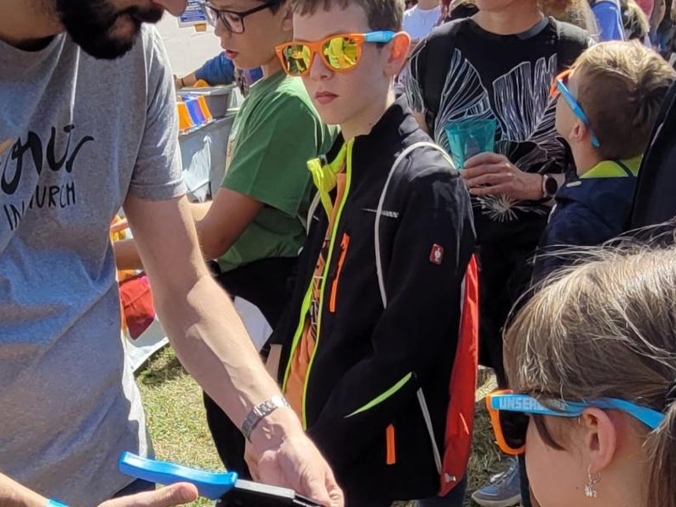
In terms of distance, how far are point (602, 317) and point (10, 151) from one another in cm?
85

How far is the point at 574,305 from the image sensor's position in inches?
46.0

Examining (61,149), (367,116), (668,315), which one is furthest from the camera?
(367,116)

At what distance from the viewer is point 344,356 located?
2.12m

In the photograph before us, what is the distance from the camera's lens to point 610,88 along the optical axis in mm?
2311

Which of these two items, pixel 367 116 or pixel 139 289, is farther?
pixel 139 289

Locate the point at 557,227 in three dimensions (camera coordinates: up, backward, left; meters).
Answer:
(0.06, -2.18, -0.52)

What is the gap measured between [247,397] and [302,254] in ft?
2.64

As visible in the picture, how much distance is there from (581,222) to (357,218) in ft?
1.77

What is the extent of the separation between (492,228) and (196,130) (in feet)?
8.93

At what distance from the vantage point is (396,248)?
202 centimetres

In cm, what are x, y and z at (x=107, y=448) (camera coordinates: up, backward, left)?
(-34, -147, 40)

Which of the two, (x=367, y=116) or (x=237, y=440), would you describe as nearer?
(x=367, y=116)

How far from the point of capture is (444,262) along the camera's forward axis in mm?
1998

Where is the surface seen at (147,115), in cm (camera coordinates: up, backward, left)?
(25, -156, 35)

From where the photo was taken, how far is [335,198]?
87.9 inches

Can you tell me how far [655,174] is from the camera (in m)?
1.64

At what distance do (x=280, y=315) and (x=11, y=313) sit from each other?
153cm

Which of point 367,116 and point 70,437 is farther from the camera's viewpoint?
point 367,116

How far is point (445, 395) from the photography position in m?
2.19

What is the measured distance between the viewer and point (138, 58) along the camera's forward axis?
1507 millimetres

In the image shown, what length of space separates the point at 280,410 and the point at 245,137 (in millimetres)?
1110

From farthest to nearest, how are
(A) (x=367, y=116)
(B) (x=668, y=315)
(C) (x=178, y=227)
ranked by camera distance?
(A) (x=367, y=116), (C) (x=178, y=227), (B) (x=668, y=315)
